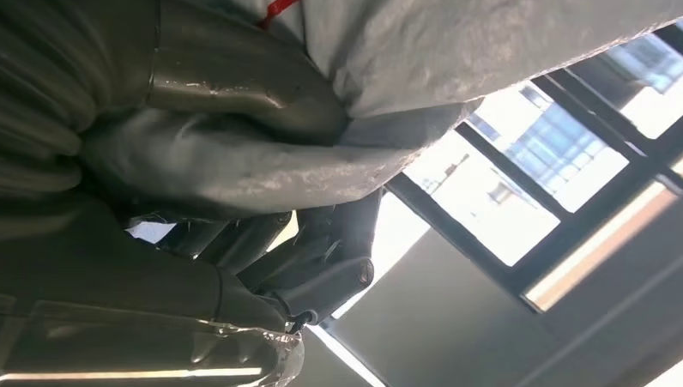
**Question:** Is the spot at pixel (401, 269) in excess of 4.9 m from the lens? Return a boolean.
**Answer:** False

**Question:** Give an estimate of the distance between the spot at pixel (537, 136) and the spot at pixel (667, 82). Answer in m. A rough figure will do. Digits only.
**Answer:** 0.9

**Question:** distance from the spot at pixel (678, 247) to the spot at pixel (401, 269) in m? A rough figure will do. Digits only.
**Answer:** 2.0

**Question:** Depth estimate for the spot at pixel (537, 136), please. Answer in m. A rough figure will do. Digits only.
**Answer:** 2.9

